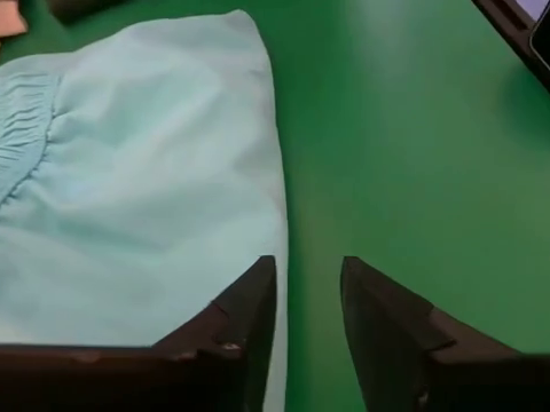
the spot at pixel x=405, y=359/the spot at pixel x=136, y=133 farther from lens = spot at pixel x=136, y=133
direct distance the spot at pixel x=478, y=33–the spot at pixel x=292, y=280 (m) = 0.212
the spot at pixel x=181, y=229 depth estimate (m) = 0.183
distance the spot at pixel x=233, y=94 to the spot at pixel x=181, y=229 (m) = 0.087
the spot at pixel x=233, y=94 depth value (m) = 0.217
farther from lens, the spot at pixel x=478, y=33 or the spot at pixel x=289, y=226 = spot at pixel x=478, y=33
the spot at pixel x=292, y=280 distance from lens (m) = 0.198
